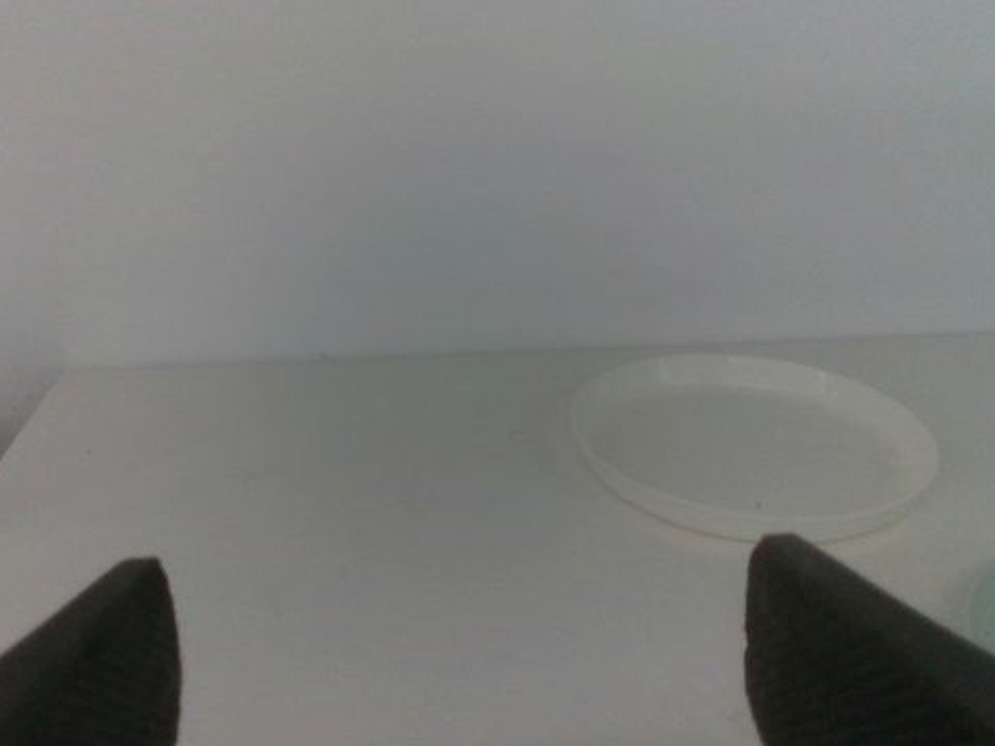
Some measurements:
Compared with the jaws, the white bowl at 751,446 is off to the right.
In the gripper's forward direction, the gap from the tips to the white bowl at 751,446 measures 38 centimetres.
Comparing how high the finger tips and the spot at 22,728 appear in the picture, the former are higher.
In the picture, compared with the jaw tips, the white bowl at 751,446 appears higher.
